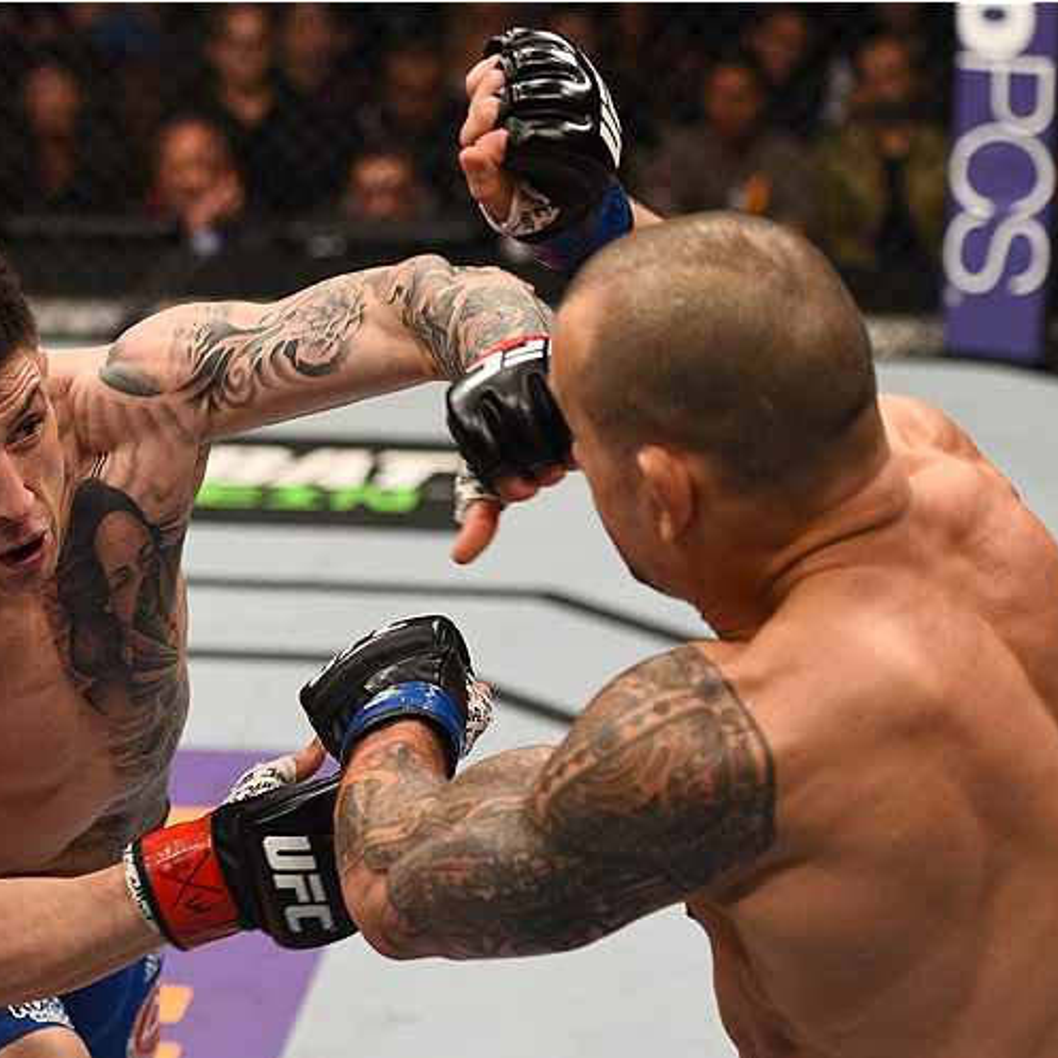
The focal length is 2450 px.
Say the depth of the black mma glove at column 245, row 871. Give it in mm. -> 1725 mm
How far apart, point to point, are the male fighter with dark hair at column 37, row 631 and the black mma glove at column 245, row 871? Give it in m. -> 0.295 m
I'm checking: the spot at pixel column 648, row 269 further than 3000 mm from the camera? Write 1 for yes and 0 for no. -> 0
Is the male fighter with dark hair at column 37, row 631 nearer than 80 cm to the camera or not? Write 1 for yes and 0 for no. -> 0
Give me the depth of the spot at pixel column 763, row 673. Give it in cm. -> 145.6 cm
